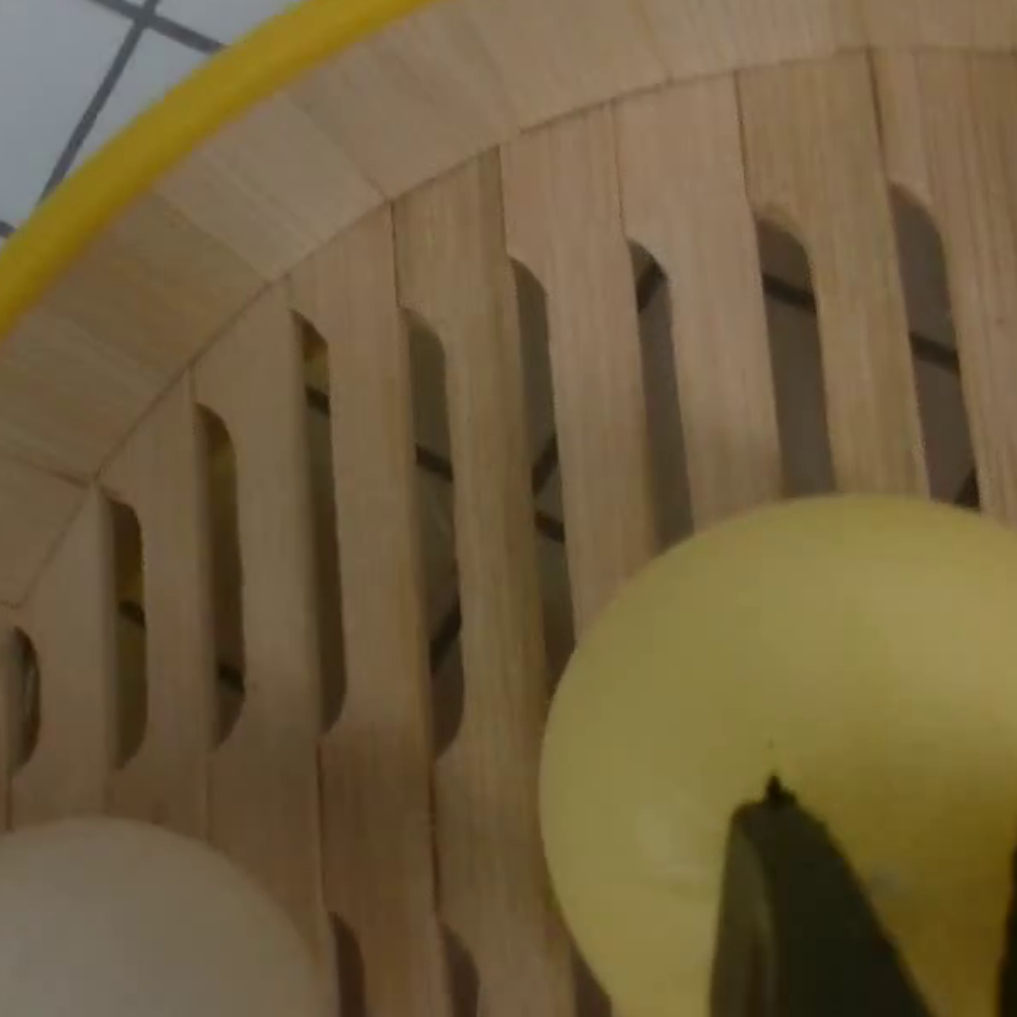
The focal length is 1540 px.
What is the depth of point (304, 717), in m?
0.186
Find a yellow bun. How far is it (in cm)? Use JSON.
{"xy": [858, 647], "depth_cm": 12.0}
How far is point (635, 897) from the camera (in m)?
0.128
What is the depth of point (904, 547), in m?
0.124
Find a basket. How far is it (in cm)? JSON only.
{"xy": [601, 248], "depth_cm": 18.0}
